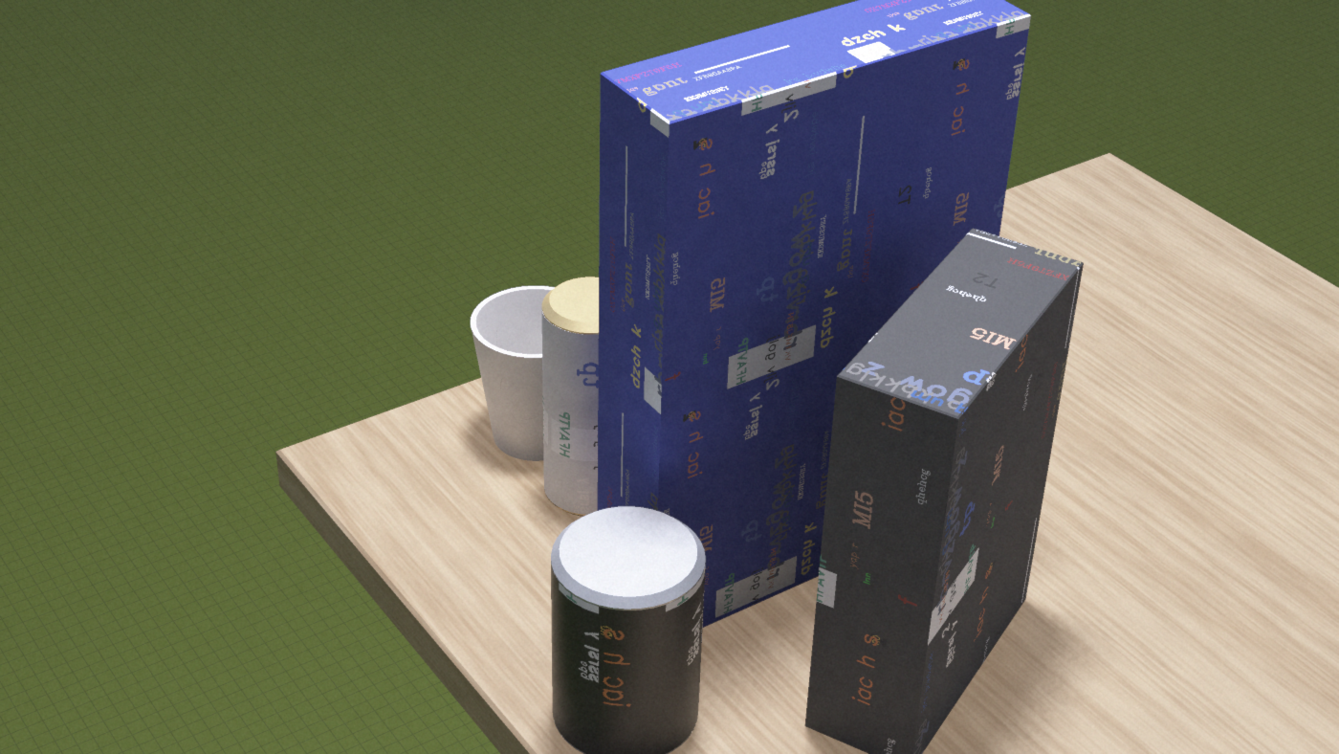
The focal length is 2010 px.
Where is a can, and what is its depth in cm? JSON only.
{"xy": [626, 632], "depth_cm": 93.9}
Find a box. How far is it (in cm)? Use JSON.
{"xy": [936, 490], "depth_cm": 89.5}
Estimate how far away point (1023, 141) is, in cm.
349.6
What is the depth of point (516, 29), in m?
3.802
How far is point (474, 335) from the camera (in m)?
1.151
